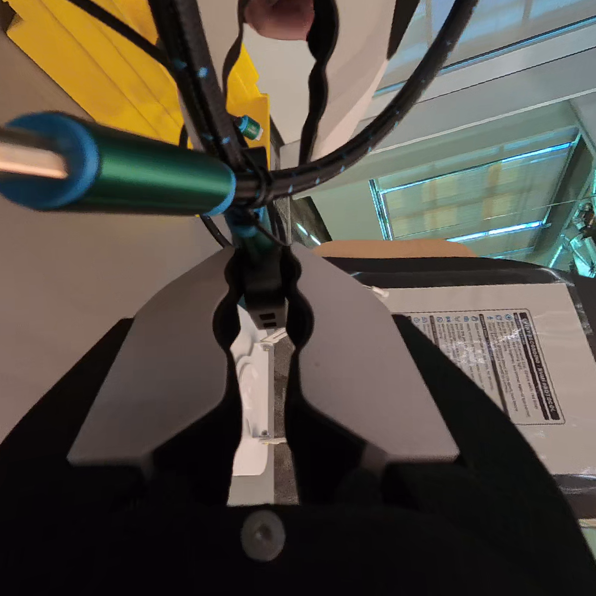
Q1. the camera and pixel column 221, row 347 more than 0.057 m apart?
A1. Yep.

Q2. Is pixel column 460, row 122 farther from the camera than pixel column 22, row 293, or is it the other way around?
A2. Pixel column 460, row 122.

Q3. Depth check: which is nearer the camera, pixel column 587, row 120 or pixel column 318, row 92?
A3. Pixel column 318, row 92.

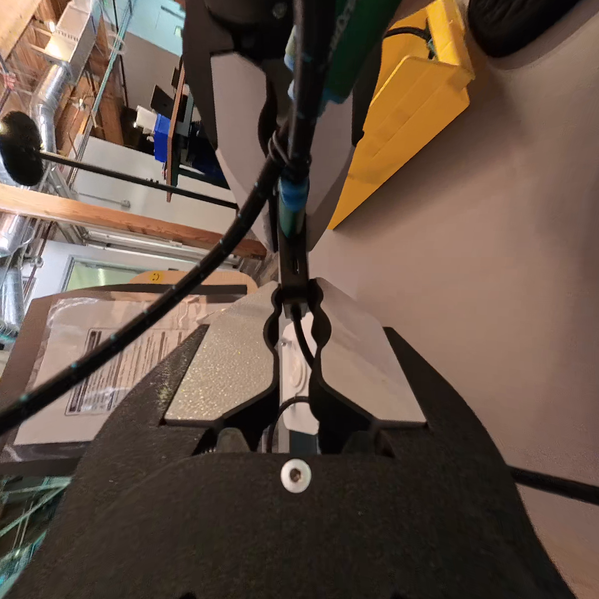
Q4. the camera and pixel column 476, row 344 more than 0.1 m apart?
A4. Yep.

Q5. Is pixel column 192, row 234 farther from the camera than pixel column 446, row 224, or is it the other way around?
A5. Pixel column 192, row 234.

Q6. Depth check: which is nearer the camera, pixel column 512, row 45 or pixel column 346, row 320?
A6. Pixel column 346, row 320.

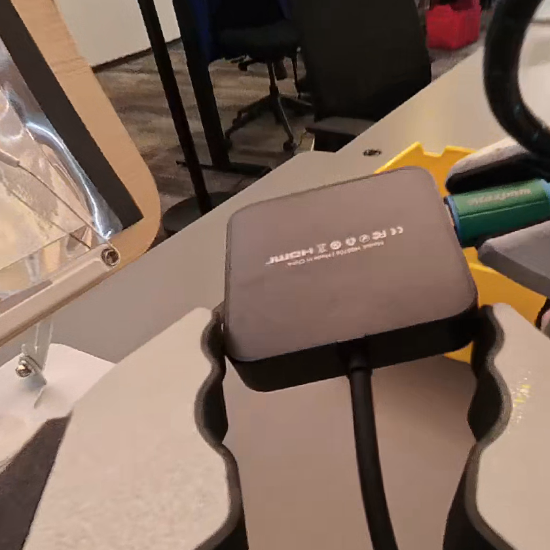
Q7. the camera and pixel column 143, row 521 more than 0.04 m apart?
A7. Yep.

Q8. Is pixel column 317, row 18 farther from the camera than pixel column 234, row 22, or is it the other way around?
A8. Pixel column 234, row 22.

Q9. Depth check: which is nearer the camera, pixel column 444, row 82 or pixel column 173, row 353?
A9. Pixel column 173, row 353.

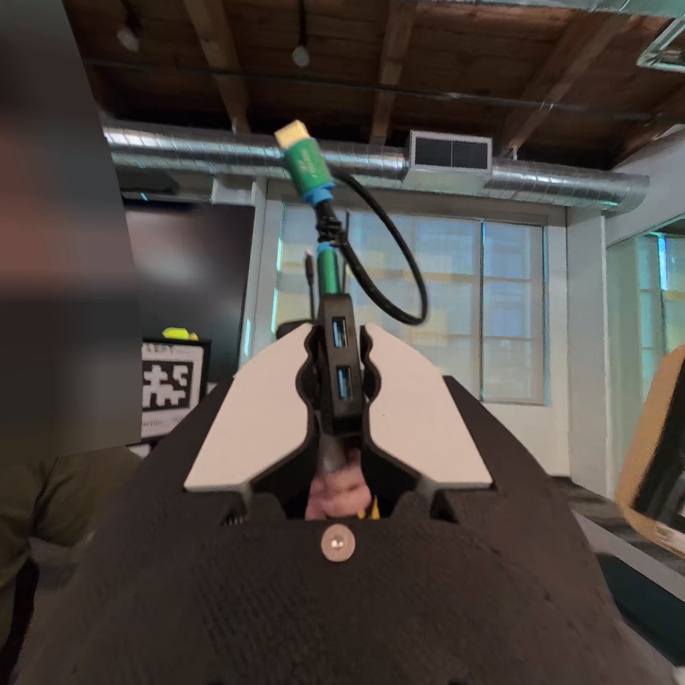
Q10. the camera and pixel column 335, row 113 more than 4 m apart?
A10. Nope.

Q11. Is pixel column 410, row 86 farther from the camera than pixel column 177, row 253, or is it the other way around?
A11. Pixel column 410, row 86.

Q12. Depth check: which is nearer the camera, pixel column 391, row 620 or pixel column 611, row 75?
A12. Pixel column 391, row 620.

